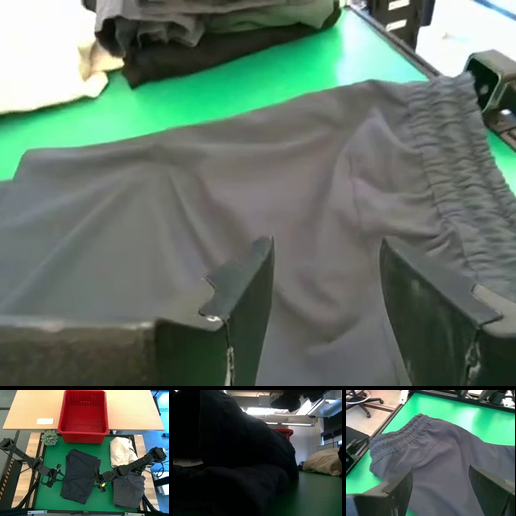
From the lens, the elastic waistband located at (x=468, y=184) is about two hundred thirteen millimetres away.
The spot at pixel (x=402, y=95) is at a depth of two hundred sixty-four millimetres.
Along the camera's viewing axis, the spot at pixel (x=306, y=205) is two hundred fifty-six millimetres out.
Comparing the spot at pixel (x=6, y=303) and the spot at pixel (x=174, y=99), the more distant object is the spot at pixel (x=174, y=99).
The Euclidean distance from the elastic waistband located at (x=468, y=184) to the spot at pixel (x=174, y=99) measures three hundred forty-nine millimetres.
The spot at pixel (x=157, y=107) appears at a camera distance of four hundred thirty-seven millimetres.
Relative to the camera, the spot at pixel (x=381, y=65) sits at a depth of four hundred eighteen millimetres.
The spot at pixel (x=178, y=40) is at a depth of four hundred fifty millimetres.
